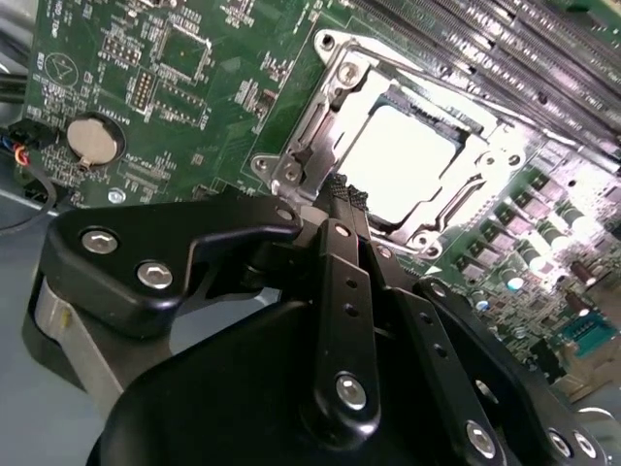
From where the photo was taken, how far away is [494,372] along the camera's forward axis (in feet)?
0.306

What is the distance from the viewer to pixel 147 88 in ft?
0.495

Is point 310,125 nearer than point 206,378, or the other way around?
point 206,378

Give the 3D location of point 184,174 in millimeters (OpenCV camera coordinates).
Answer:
(-55, -25, 171)

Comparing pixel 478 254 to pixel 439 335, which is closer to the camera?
pixel 439 335

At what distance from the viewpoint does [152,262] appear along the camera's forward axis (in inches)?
2.92

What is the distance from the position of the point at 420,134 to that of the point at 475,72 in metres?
0.030

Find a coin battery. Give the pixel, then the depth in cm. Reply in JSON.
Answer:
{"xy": [93, 138], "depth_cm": 15.6}

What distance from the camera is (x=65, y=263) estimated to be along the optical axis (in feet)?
0.219

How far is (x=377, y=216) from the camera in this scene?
17.4cm

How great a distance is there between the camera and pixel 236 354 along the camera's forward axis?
6.9cm

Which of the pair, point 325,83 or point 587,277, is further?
point 587,277

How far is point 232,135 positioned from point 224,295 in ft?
0.267

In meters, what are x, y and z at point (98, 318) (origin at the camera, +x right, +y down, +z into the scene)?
(-0.038, 0.016, 0.070)

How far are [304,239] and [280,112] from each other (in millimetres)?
65

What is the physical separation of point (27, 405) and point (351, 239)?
260 mm

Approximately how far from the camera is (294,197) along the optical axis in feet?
0.562

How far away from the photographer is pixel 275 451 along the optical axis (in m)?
0.056

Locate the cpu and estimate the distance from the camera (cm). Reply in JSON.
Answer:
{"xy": [398, 160], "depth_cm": 15.8}
